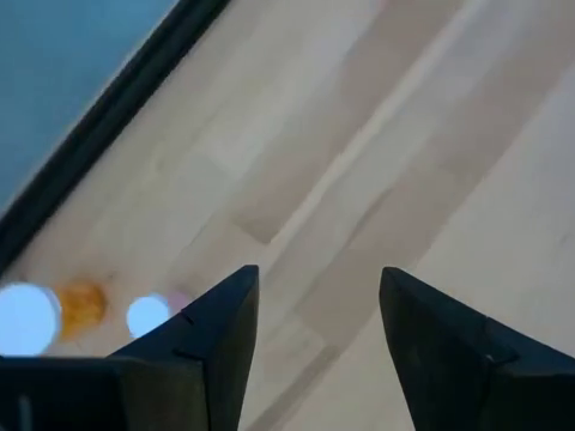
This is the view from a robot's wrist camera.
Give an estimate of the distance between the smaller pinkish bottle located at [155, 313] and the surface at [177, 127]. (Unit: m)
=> 0.148 metres.
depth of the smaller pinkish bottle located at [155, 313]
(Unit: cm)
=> 23.1 centimetres.
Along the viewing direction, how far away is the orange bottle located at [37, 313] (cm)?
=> 23.0 centimetres.
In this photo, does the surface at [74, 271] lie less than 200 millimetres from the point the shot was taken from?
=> No.
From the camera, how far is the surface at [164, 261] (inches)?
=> 11.7 inches.
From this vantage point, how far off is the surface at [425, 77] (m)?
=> 0.299 metres.
